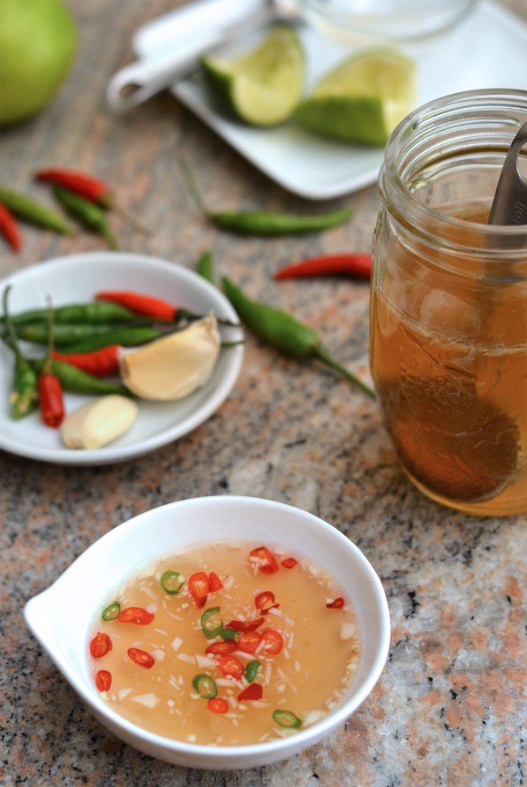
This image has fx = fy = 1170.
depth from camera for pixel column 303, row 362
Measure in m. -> Around 0.429 m
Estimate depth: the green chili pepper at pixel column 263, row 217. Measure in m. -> Around 0.471 m
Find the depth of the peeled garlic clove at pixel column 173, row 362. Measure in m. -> Around 0.398 m
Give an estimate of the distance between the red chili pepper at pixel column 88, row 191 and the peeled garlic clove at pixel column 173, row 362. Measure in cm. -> Around 12.6 cm
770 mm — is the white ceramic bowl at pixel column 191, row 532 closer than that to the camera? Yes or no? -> Yes
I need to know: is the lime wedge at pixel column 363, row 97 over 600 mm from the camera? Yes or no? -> No
